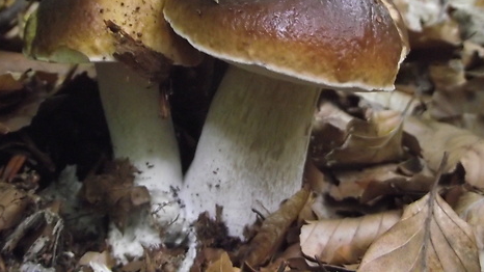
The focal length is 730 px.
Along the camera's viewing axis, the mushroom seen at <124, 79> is 31.3 cm out.
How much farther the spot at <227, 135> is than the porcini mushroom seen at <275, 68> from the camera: 5.2 cm.
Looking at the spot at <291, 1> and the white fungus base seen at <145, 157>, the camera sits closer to the spot at <291, 1>.
